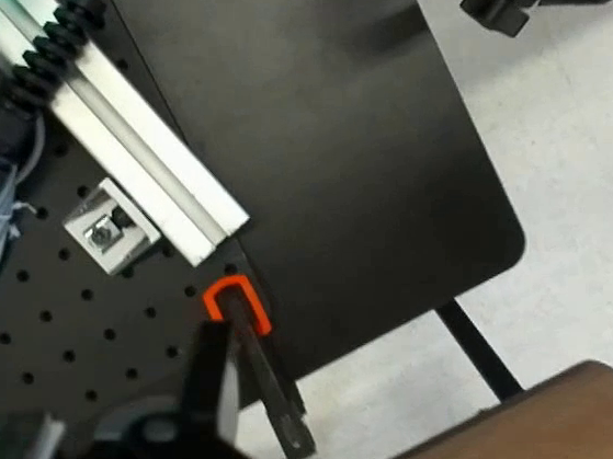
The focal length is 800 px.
Question: The spot at pixel (x=260, y=193) to the spot at pixel (x=267, y=345), how far?
A: 5.8 cm
B: 8.5 cm
C: 3.9 cm
Answer: B

Question: In this picture, how far from the camera is the flat black desk seen at (x=322, y=115)?
A: 44.9 cm
B: 73.9 cm
C: 27.3 cm
Answer: A

Question: Find the depth of the spot at pixel (x=180, y=229).
A: 83.3 cm
B: 40.8 cm
C: 58.3 cm
Answer: B

